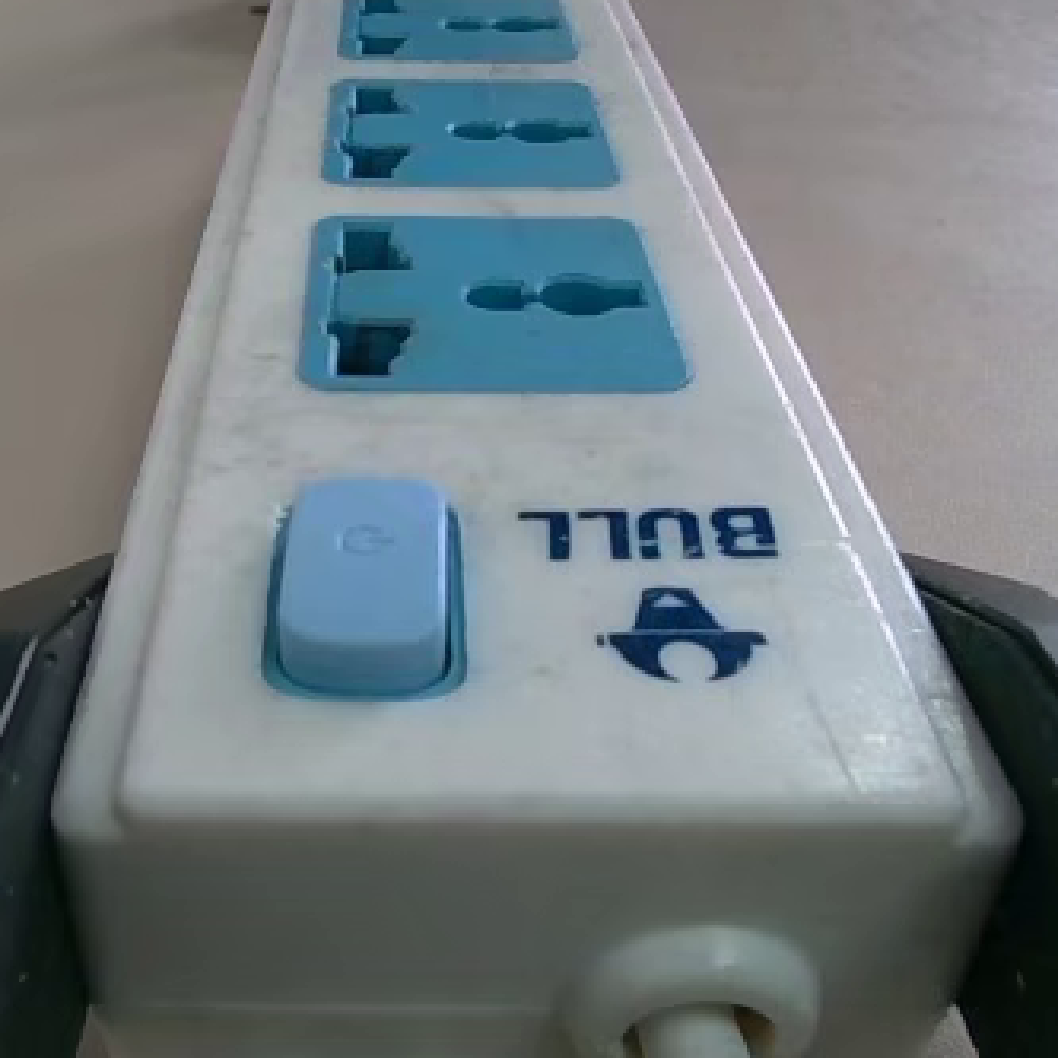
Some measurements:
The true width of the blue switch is 13 mm.
